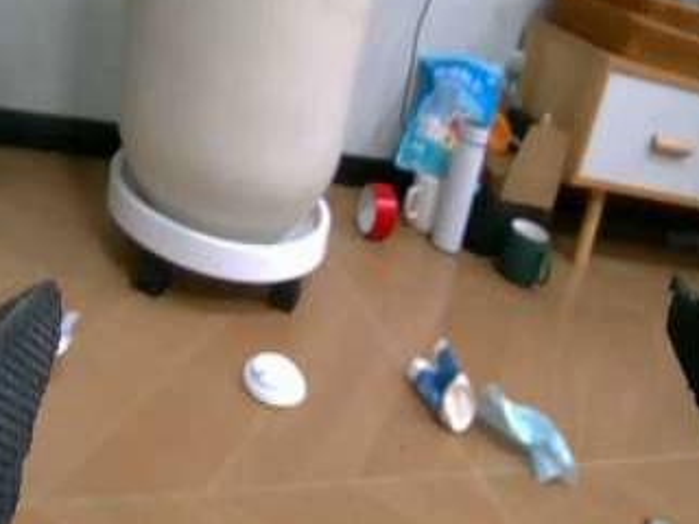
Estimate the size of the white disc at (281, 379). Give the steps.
Physical span ≈ 9.6 cm
Opposite edges: (243, 379), (306, 379)
Span in pixels = 306 - 243 = 63 px
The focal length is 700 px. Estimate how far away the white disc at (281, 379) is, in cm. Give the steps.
Depth = focal length * physical span / span in pixels = 700 * 9.6 / 63 = 106.7 cm
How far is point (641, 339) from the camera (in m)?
1.490
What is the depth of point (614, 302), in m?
1.618
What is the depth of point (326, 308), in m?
1.268
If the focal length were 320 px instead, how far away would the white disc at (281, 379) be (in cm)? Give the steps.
Depth = focal length * physical span / span in pixels = 320 * 9.6 / 63 = 48.8 cm
